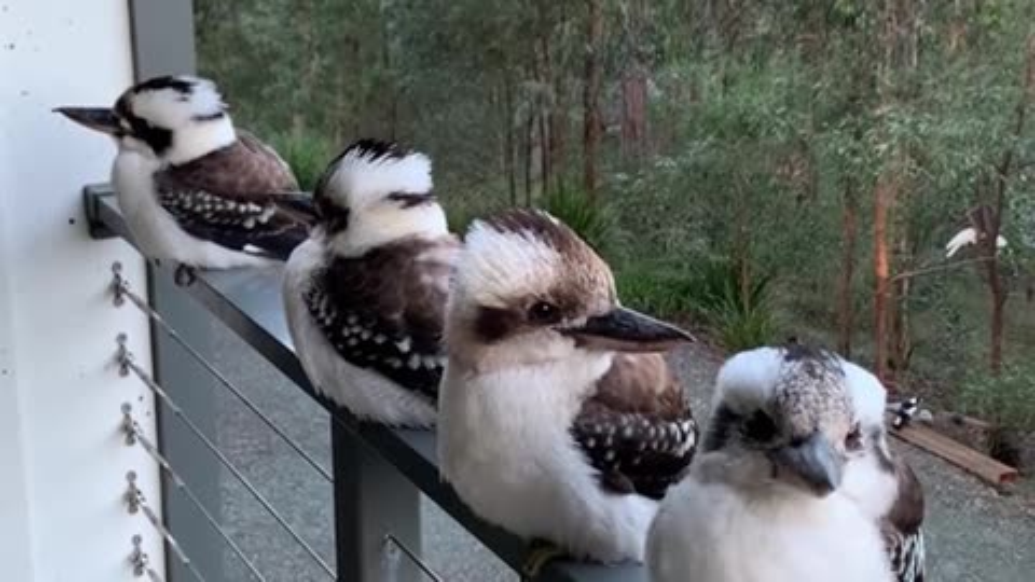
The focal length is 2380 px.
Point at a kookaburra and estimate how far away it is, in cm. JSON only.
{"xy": [555, 393], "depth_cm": 177.3}
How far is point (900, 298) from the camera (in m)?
2.110
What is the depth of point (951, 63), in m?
2.109
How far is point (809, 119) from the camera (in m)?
2.231
